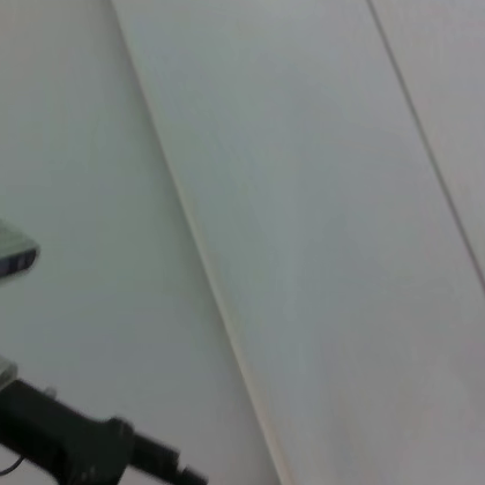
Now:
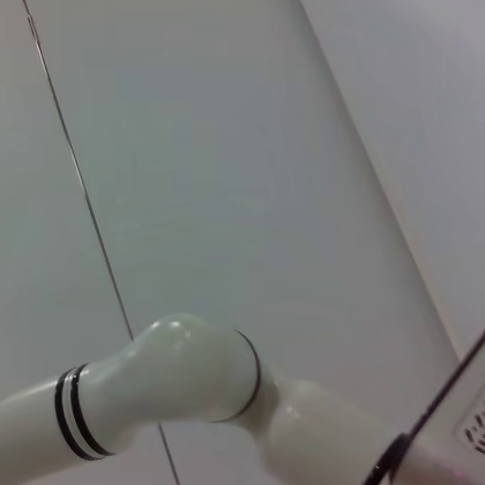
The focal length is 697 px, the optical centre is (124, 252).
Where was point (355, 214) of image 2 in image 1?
[124, 144]
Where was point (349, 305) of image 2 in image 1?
[115, 234]
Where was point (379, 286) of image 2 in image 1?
[144, 217]
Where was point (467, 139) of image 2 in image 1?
[224, 75]
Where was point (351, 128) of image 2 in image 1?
[124, 57]
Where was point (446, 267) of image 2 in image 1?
[203, 199]
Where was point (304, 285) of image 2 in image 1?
[73, 215]
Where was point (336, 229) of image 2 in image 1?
[106, 159]
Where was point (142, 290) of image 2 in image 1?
out of view
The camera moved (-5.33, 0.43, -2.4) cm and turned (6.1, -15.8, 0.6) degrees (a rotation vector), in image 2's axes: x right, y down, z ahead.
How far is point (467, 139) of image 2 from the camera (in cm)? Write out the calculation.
In image 1: (224, 75)
Lens distortion: too large to triangulate
Depth ≈ 86.0 cm
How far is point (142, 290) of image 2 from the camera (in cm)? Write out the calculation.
In image 1: out of view, so can't triangulate
Depth ≈ 94.5 cm
